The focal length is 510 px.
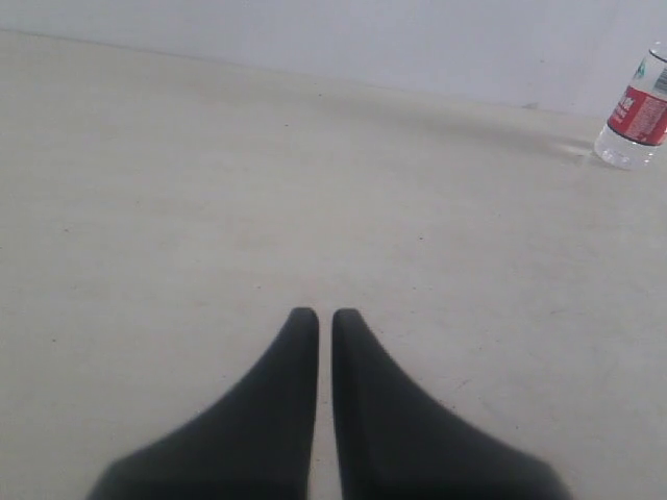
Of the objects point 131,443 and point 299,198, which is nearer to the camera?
point 131,443

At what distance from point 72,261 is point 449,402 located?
0.257 meters

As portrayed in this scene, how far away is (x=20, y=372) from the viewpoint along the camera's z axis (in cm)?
27.4

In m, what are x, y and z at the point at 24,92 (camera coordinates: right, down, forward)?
(-0.297, -0.130, 0.502)

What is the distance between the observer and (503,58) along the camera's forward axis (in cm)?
65.2

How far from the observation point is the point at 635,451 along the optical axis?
302mm

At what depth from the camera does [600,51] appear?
64.7 cm

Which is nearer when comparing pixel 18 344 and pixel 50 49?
pixel 18 344

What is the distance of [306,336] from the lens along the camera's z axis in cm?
10.0

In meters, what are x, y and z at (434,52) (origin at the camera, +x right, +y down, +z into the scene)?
(0.128, -0.218, 0.645)

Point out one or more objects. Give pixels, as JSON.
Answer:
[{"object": "water bottle", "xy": [638, 116]}]

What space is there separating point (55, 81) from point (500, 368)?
499 millimetres

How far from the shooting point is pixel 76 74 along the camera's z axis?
550mm

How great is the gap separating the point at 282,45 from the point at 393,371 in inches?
23.93

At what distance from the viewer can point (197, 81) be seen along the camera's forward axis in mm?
592

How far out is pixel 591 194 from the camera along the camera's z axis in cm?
54.4

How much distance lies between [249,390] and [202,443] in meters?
0.018

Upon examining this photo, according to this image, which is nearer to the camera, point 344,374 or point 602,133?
point 344,374
